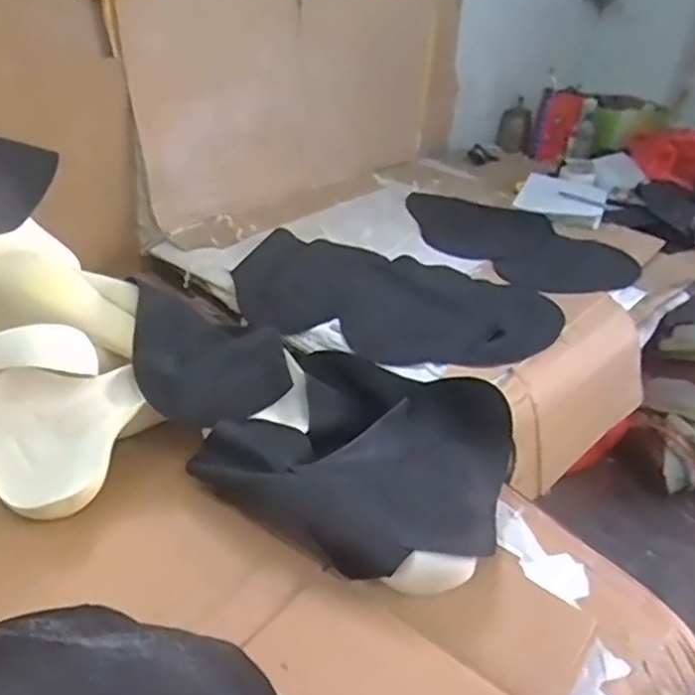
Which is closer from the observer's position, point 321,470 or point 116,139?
point 321,470

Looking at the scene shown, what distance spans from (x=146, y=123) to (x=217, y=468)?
0.83 meters

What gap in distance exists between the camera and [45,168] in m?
1.02

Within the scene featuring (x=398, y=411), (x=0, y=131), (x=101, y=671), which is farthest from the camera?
(x=0, y=131)

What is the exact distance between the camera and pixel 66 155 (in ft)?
3.98

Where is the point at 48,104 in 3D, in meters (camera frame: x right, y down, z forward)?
(-0.514, -0.416, 1.182)

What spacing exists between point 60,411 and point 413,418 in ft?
1.54

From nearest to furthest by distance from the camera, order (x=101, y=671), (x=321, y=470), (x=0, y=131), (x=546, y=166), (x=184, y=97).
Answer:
(x=101, y=671) → (x=321, y=470) → (x=0, y=131) → (x=184, y=97) → (x=546, y=166)

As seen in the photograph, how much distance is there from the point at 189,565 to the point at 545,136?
64.44 inches

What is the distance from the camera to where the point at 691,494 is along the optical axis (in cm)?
183.7

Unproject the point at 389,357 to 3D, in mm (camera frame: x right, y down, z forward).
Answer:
(66, 17, 1066)

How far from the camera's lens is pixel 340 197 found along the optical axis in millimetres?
1643

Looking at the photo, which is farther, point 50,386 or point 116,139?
point 116,139

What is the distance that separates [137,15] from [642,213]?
45.35 inches

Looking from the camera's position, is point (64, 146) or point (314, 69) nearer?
point (64, 146)

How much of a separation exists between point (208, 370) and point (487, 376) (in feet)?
1.33

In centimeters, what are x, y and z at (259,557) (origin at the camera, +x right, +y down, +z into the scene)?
(-10.5, 25.1, 80.6)

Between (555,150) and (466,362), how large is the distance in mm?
1166

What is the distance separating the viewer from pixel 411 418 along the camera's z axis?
0.97m

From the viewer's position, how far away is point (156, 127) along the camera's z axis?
138.9cm

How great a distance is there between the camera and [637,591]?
2.803 ft

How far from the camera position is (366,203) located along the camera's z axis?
1.49 m

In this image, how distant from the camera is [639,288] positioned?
4.401ft
